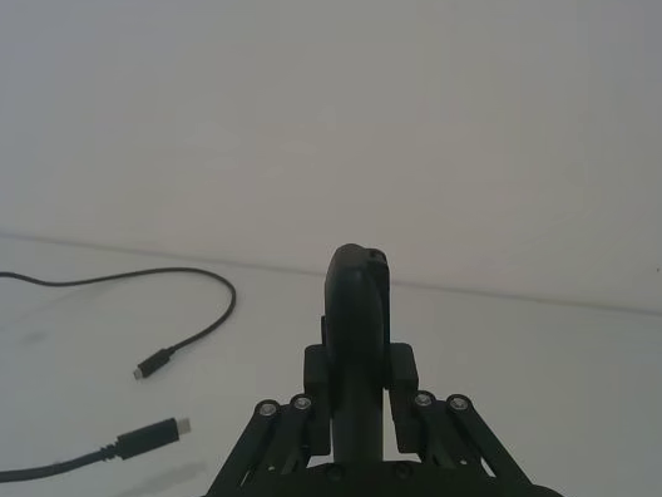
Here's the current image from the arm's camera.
1. In three-dimensional space, how far apart are pixel <292, 377> and pixel <292, 38>?
[A] 15.4 cm
[B] 32.5 cm
[B]
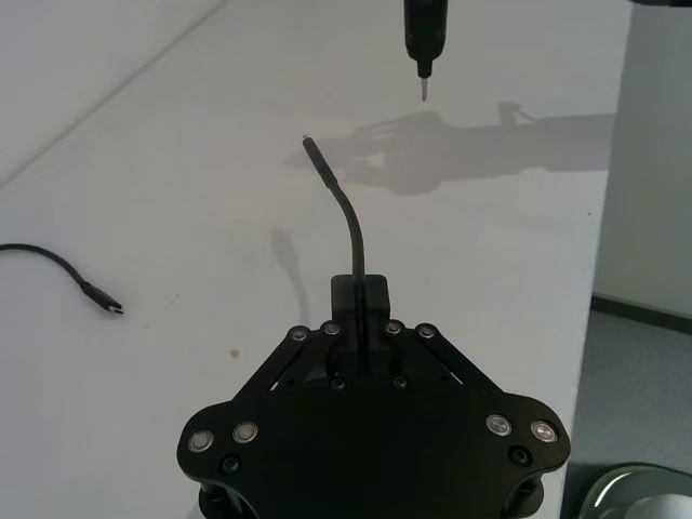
2. In three-dimensional space, how far apart are pixel <394, 186> and pixel <683, 208>?
[A] 45.1 cm
[B] 351.3 cm
[C] 177.2 cm
[D] 89.3 cm
[D]
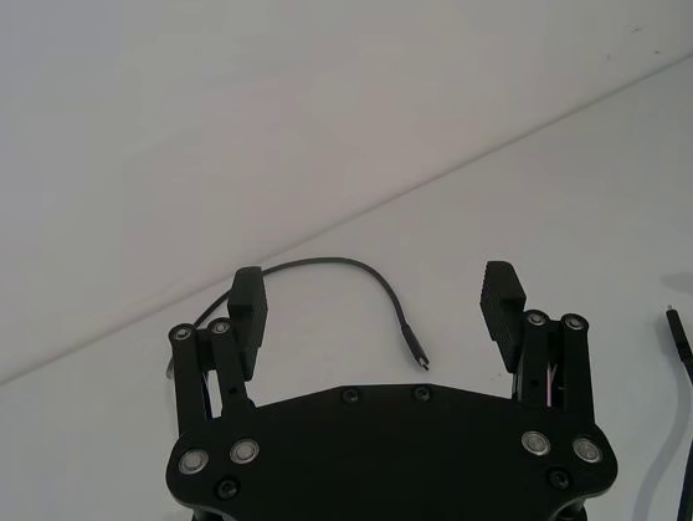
3. In three-dimensional space, how far apart are pixel <337, 40> and pixel <667, 439>?
[A] 68.6 cm
[B] 40.3 cm
[B]
